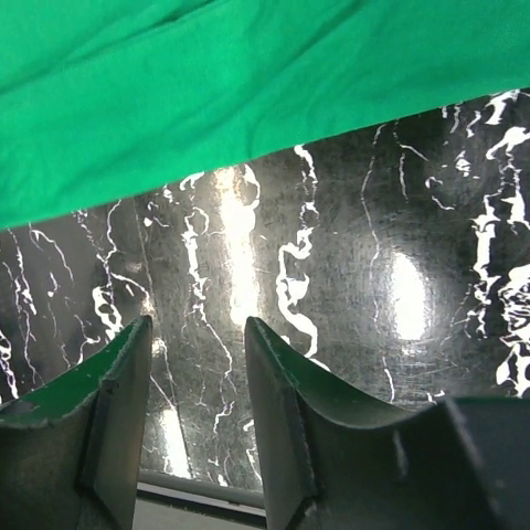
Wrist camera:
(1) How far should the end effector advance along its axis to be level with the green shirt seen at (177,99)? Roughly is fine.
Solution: Roughly 7 inches.
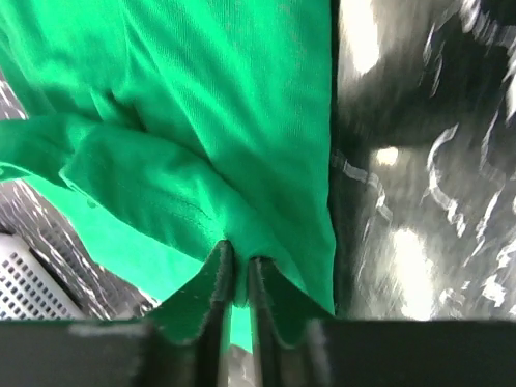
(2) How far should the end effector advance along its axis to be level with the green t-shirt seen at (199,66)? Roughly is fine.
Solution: Roughly 2 inches.
